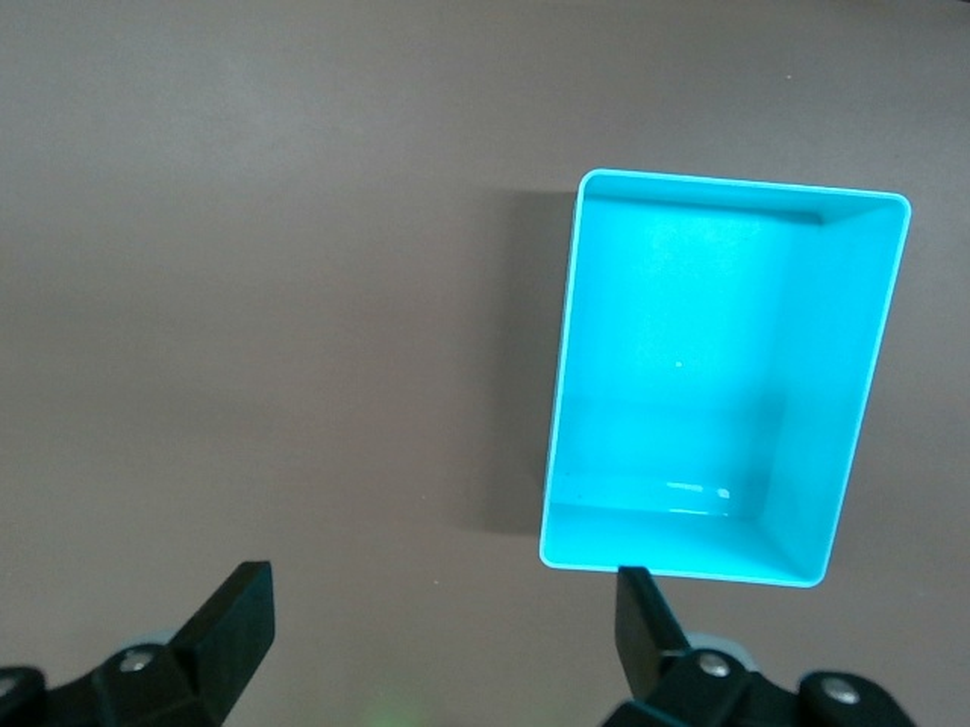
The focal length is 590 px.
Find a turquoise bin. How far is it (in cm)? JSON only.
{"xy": [725, 314], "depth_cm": 54.7}
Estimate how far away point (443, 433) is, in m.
0.58
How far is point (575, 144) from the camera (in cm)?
51.9
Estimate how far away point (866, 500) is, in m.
0.58
